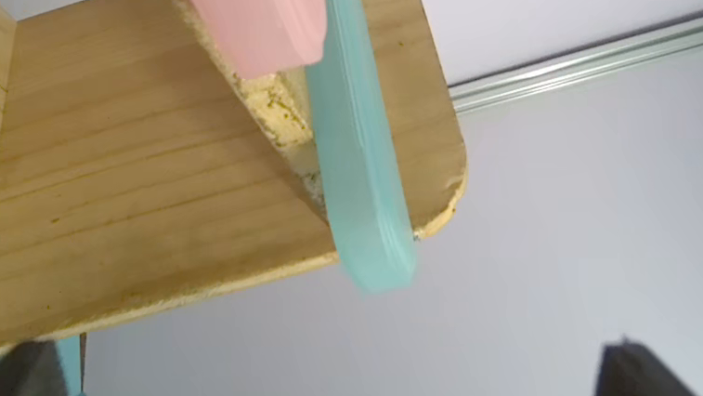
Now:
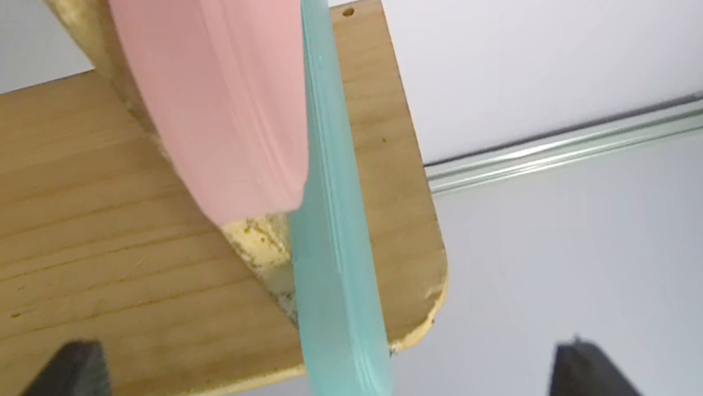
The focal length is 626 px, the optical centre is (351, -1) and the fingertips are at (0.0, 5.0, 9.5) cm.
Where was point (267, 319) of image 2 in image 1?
[295, 212]
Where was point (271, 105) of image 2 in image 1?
out of view
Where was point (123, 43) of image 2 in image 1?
out of view
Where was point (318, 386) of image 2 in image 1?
[347, 260]
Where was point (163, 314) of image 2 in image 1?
[194, 213]
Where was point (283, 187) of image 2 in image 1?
[304, 35]
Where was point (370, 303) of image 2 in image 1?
[392, 181]
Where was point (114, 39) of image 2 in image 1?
out of view
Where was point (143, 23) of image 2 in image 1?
out of view
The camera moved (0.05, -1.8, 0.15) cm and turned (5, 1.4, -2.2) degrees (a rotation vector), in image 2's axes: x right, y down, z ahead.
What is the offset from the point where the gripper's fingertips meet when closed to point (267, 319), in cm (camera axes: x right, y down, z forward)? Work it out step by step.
Same point in image 1: (295, 212)
Lens distortion: small, but non-square pixels can throw off triangulation
Depth ~ 29.8 cm
Right of the camera ~ -4.0 cm
Down from the camera ~ 14.1 cm
From the fingertips = (right, down, depth) - fingertips = (-4.0, 14.1, 29.8) - (0.0, 5.0, 9.5) = (-4.0, 9.1, 20.3) cm
Is that point where the fingertips would close? no
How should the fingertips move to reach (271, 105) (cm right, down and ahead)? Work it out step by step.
Same point in image 1: out of view, so can't triangulate
Depth ~ 12.5 cm
Right of the camera = (x - centre x) * depth / focal length = (271 - 351) * 12.5 / 626 = -1.6 cm
Down from the camera = (y - centre y) * depth / focal length = (105 - (-1)) * 12.5 / 626 = 2.1 cm
From the fingertips = (right, down, depth) - fingertips = (-1.6, 2.1, 12.5) - (0.0, 5.0, 9.5) = (-1.6, -2.9, 3.0) cm
Is that point where the fingertips would close? no
